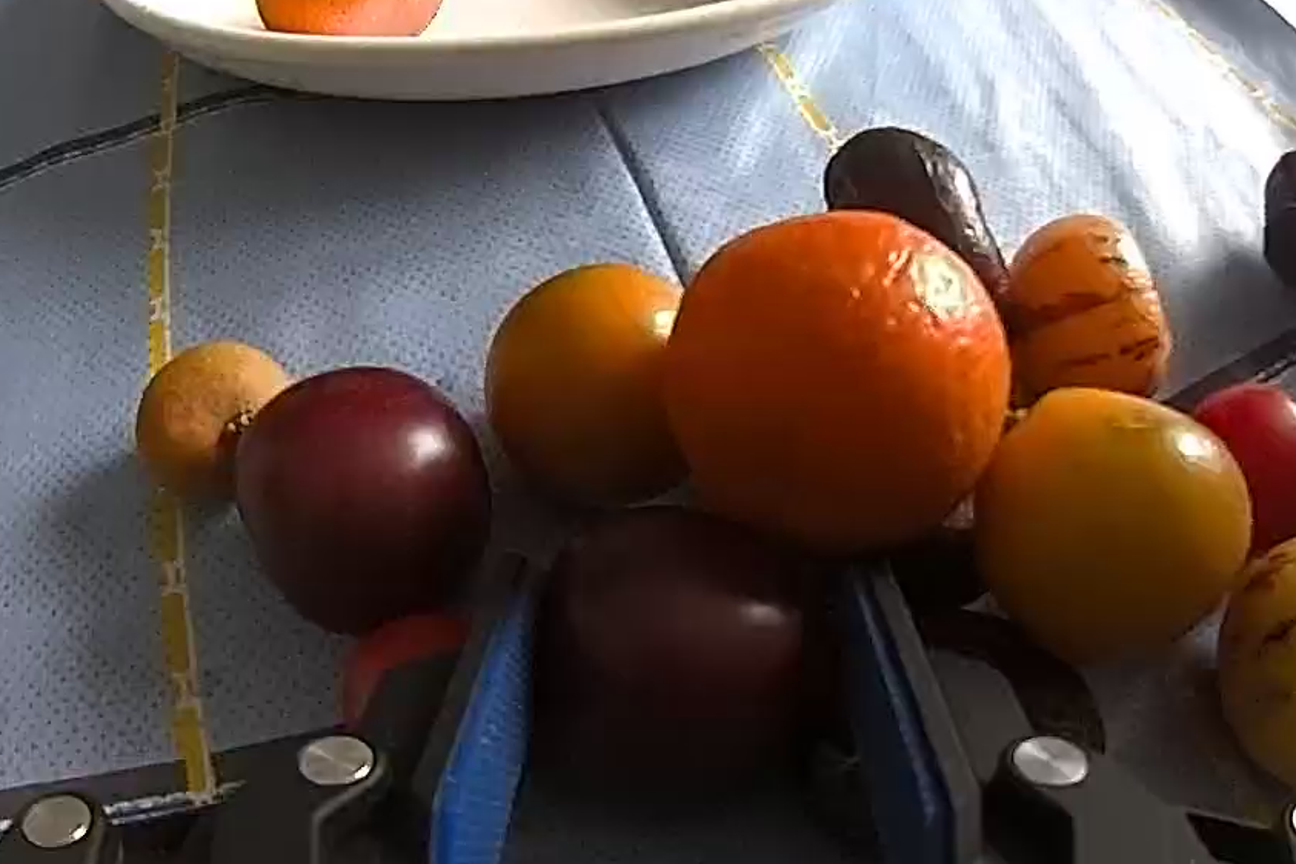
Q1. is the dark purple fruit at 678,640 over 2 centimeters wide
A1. yes

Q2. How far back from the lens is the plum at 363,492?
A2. The plum at 363,492 is at a depth of 12.3 centimeters.

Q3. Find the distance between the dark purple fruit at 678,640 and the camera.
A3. Measured from the camera, the dark purple fruit at 678,640 is 10.9 centimeters away.

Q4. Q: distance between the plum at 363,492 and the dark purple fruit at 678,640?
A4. The segment joining the plum at 363,492 and the dark purple fruit at 678,640 has a length of 4.8 centimeters.

